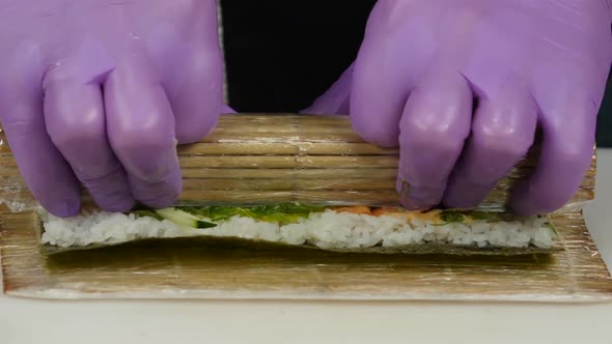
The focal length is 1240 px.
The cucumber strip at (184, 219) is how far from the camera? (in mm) 461 millimetres
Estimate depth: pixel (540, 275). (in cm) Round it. 46 centimetres
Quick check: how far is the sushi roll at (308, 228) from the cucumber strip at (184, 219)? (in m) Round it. 0.05 metres
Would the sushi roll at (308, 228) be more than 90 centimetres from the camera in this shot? no
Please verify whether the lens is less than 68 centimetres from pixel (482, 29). yes
